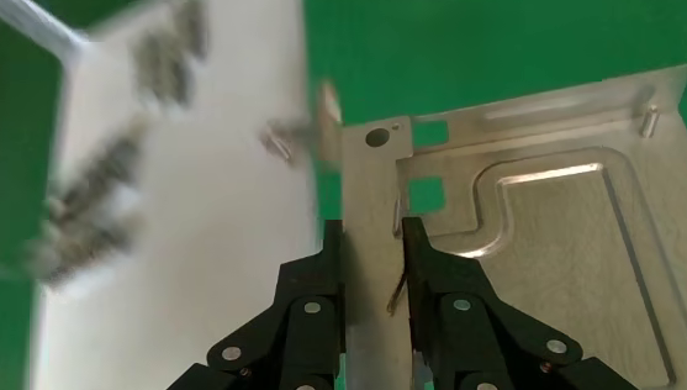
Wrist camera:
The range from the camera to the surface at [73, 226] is 651 mm.
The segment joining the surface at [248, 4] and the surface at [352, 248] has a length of 606 mm.
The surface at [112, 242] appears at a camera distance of 642 mm.
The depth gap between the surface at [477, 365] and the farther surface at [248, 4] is 595 mm.
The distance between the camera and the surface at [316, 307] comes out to 121 mm.
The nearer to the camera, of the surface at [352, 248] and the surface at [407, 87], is the surface at [352, 248].
